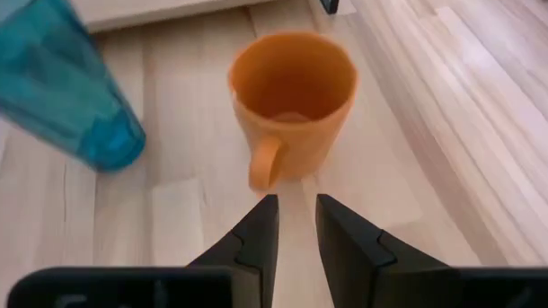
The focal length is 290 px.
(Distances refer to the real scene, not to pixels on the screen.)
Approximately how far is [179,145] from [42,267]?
0.145 m

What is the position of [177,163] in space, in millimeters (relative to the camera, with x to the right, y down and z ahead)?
(-90, 9, 272)

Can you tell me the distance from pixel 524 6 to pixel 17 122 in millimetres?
544

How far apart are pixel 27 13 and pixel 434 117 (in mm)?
324

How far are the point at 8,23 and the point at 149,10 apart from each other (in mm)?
192

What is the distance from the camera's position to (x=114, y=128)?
0.237 metres

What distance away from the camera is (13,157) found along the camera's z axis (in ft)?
0.913

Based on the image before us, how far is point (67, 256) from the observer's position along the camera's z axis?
0.763ft

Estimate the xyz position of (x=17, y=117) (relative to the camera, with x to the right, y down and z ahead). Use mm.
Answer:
(-161, -23, 181)

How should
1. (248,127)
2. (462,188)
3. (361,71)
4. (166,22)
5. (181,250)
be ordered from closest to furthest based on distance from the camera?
1. (248,127)
2. (181,250)
3. (462,188)
4. (361,71)
5. (166,22)

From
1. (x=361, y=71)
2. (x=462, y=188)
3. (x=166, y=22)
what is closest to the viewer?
(x=462, y=188)

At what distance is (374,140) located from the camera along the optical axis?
0.280 m

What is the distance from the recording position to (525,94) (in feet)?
0.996

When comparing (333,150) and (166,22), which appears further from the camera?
(166,22)

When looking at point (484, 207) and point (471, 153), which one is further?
point (471, 153)

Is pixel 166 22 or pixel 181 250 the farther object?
pixel 166 22

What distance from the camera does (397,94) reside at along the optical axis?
306 millimetres

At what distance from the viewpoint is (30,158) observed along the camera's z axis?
0.910 feet

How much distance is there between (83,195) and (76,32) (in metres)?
0.144

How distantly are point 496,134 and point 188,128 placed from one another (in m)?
0.301

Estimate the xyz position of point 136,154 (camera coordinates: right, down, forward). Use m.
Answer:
(-0.129, 0.000, 0.272)

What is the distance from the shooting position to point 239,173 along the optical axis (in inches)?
10.45

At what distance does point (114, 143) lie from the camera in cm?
24.5
